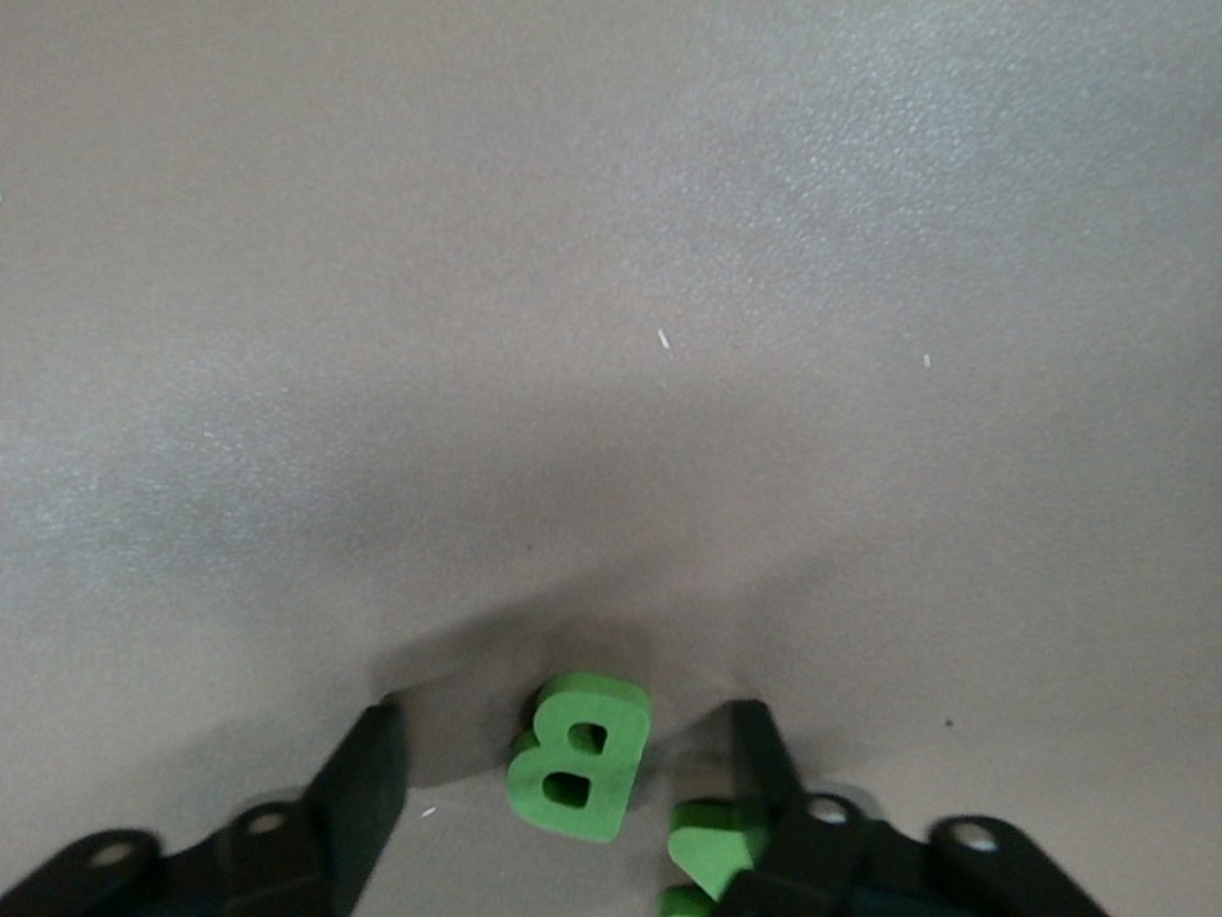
Side to side, the width of the green letter at pixel column 569, row 778 is about 1 inch.
The distance between the lens and the green letter at pixel column 569, row 778 is 6 inches.
